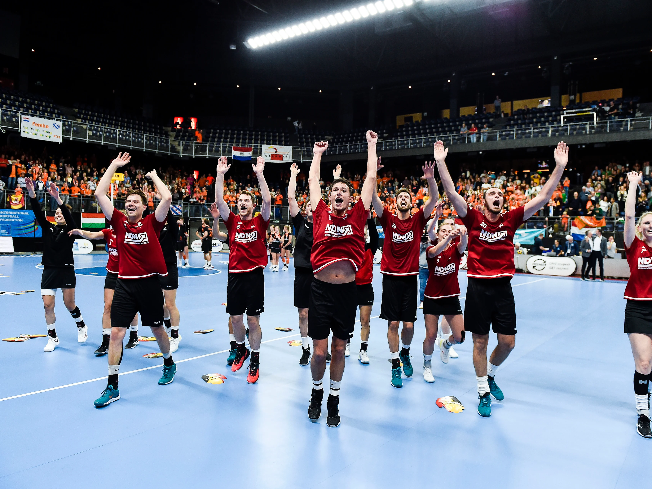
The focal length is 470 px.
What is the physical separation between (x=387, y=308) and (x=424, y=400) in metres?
1.19

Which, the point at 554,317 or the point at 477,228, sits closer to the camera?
the point at 477,228

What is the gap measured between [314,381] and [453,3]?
30.3 meters

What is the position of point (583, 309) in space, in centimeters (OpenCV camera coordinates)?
(620, 157, 1115)

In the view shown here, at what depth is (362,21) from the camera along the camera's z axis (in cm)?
3042

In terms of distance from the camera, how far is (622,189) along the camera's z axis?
20.8 metres

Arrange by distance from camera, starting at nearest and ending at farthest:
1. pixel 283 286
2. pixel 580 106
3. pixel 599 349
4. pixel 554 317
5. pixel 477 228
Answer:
1. pixel 477 228
2. pixel 599 349
3. pixel 554 317
4. pixel 283 286
5. pixel 580 106

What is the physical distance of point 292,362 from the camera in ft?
21.1

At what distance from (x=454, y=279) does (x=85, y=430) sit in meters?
4.28

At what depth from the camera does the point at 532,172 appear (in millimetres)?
30147

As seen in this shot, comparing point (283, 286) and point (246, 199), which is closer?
point (246, 199)

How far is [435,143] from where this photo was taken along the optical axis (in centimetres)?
446

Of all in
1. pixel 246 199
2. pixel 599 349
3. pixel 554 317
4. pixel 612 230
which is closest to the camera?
pixel 246 199

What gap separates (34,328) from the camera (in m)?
8.13

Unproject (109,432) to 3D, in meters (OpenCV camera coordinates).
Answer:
(-1.88, 1.63, 4.16)

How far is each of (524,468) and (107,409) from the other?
3.83 m

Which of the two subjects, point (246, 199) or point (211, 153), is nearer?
point (246, 199)

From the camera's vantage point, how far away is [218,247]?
29.0 metres

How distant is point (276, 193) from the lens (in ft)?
109

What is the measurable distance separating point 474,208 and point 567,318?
252 inches

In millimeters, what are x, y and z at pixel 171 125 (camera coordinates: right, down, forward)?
(-12849, -9909, 39700)

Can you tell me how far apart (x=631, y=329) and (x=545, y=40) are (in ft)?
102

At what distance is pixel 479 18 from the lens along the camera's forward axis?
3120cm
